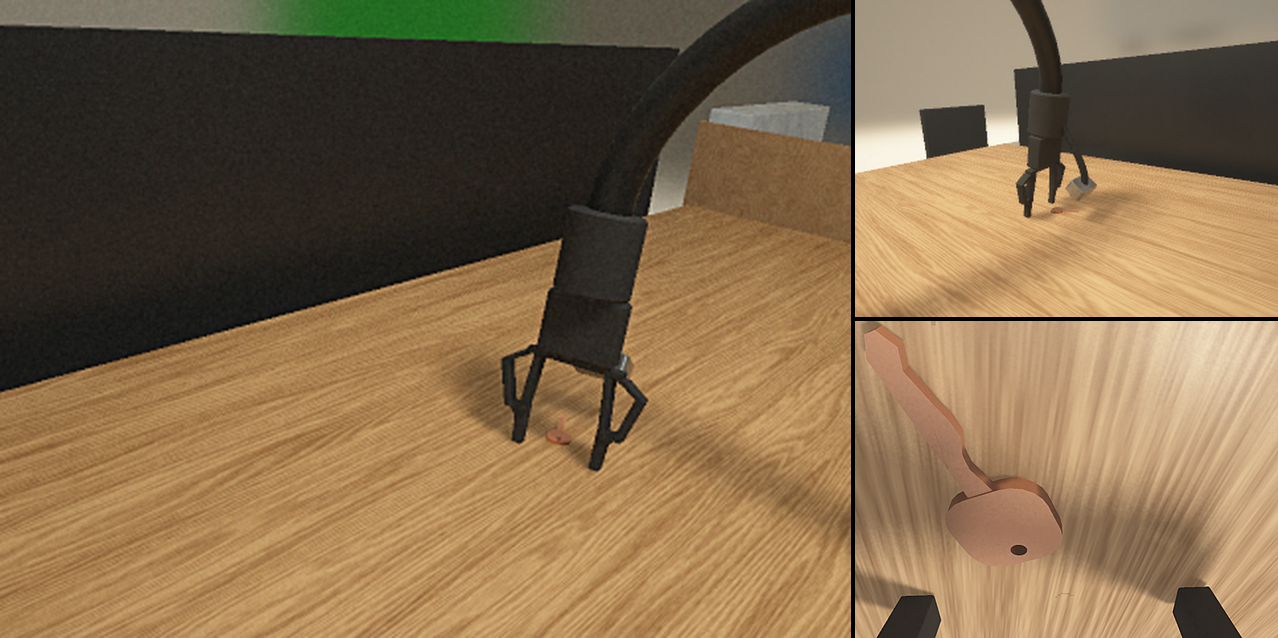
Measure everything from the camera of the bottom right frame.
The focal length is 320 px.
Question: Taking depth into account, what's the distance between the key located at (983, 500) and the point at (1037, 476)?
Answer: Around 1.2 centimetres.

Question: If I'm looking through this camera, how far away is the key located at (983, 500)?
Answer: Around 6.6 centimetres.

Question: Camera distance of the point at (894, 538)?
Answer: Around 7.7 centimetres.

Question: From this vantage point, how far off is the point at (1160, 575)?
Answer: Around 9.2 centimetres.

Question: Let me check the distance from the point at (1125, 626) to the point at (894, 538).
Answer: Around 7.9 centimetres.

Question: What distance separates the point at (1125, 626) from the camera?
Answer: Around 11.1 centimetres.

